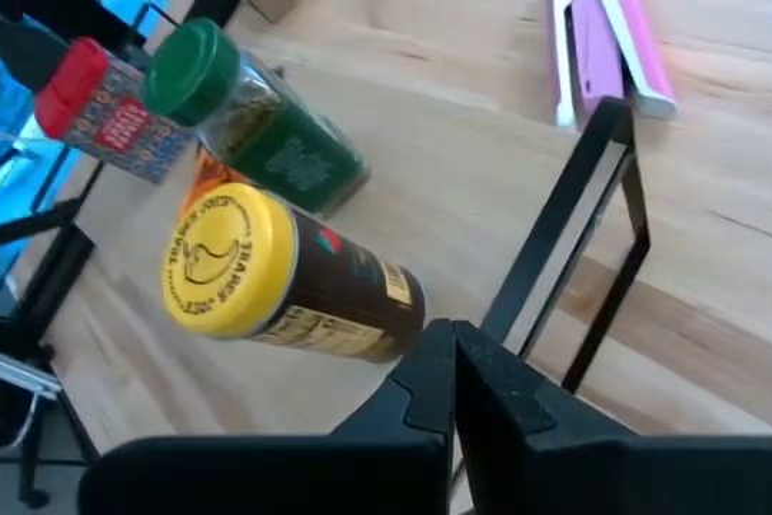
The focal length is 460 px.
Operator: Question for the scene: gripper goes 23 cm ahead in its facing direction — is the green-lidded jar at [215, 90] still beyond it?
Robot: No.
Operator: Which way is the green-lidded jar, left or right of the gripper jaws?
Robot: left
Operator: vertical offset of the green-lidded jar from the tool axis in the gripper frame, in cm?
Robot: up 5.5
